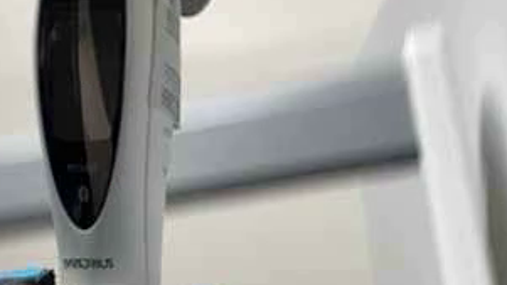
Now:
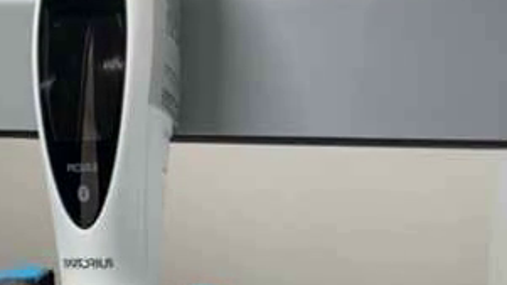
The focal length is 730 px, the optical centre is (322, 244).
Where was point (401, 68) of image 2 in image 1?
[285, 105]
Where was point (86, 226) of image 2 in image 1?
moved
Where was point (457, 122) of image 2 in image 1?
[320, 127]
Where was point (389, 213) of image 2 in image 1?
out of view
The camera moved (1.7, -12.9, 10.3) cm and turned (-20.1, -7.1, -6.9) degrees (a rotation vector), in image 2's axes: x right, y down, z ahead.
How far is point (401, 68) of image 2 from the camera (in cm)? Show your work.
In image 1: (285, 105)
Lens distortion: small
With the camera's turn undone = (285, 105) rotated by (20.1, 7.1, 6.9) degrees = (414, -191)
Disparity in y = -191 − 68 = -259 px
Pixels from centre = -191 − 244 = -435 px
Depth = (focal length × move down − pixels from centre × move ahead) ÷ disparity = (730 × (-12.9) − (-435) × 10.3) ÷ (-259) = (-9417 − (-4480.5)) ÷ (-259) = -4936.5 ÷ (-259) = 19.1 cm
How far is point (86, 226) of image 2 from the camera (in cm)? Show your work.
In image 1: it moved, so can't triangulate
Estimated depth ≈ 13.3 cm
